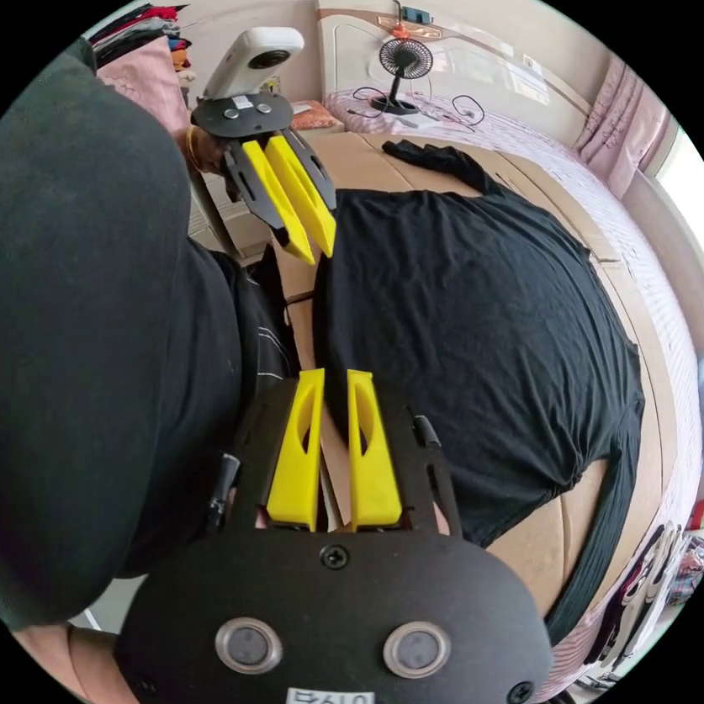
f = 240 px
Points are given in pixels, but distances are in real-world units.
how far between pixel (x=244, y=536) and pixel (x=487, y=430)
Tell me briefly.
Answer: roughly 25.6cm
Depth check: which is nearer the camera, pixel (x=410, y=385) or pixel (x=249, y=383)? Tell me briefly.
Answer: Going with pixel (x=249, y=383).
Given pixel (x=500, y=464) and pixel (x=244, y=536), return the one closer to the camera. Answer in a sentence.
Answer: It's pixel (x=244, y=536).
